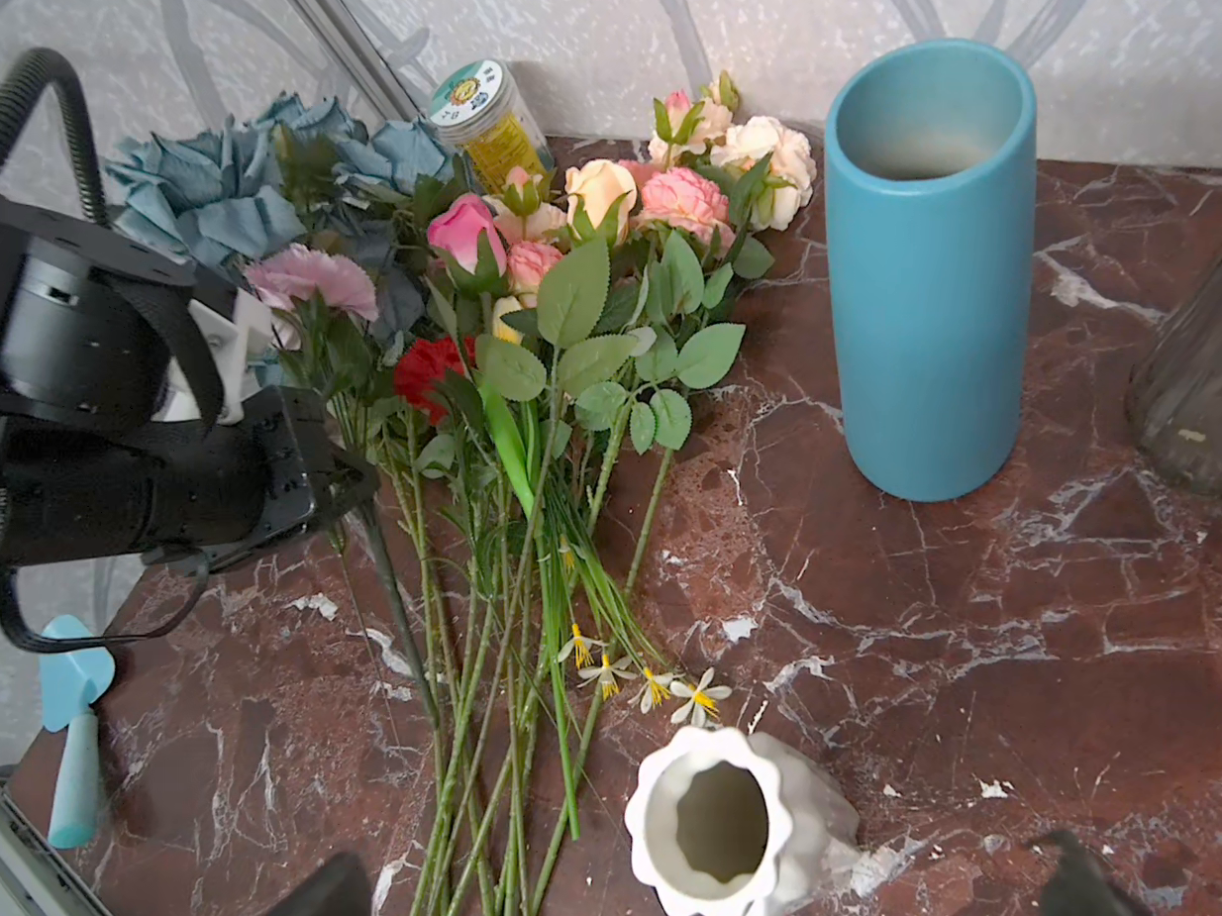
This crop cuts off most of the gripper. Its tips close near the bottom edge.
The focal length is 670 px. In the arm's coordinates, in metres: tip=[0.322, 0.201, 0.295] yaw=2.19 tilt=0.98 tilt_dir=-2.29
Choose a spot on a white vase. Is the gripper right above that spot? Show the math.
White vase: pixel (801, 869)
Spot straight below the gripper: (884, 877)
Error right in the image ~ -0.010 m
Error up in the image ~ 0.002 m
Image right, in the arm's axes = (cos(yaw), sin(yaw)) = (cos(2.19), sin(2.19)) = (-0.580, 0.814)
Image up, in the arm's axes = (-sin(yaw), cos(yaw)) = (-0.814, -0.580)
Move = error right * image right + error up * image up = -0.010 * (-0.580, 0.814) + 0.002 * (-0.814, -0.580) = (0.004, -0.009) m
Target = tip + move = (0.322, 0.201) + (0.004, -0.009) = (0.326, 0.192) m
Distance to move = sqrt(0.004**2 + (-0.009)**2) = 0.010 m
Lined up (within 0.02 m)? 0.010 < 0.02, so yes
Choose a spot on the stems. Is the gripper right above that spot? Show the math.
Stems: pixel (481, 623)
Spot straight below the gripper: (884, 877)
Error right in the image ~ -0.260 m
Error up in the image ~ 0.145 m
Image right, in the arm's axes = (cos(yaw), sin(yaw)) = (cos(2.19), sin(2.19)) = (-0.580, 0.814)
Image up, in the arm's axes = (-sin(yaw), cos(yaw)) = (-0.814, -0.580)
Move = error right * image right + error up * image up = -0.260 * (-0.580, 0.814) + 0.145 * (-0.814, -0.580) = (0.033, -0.296) m
Target = tip + move = (0.322, 0.201) + (0.033, -0.296) = (0.355, -0.095) m
Distance to move = sqrt(0.033**2 + (-0.296)**2) = 0.298 m
Lined up (within 0.02 m)? 0.298 >= 0.02, so no
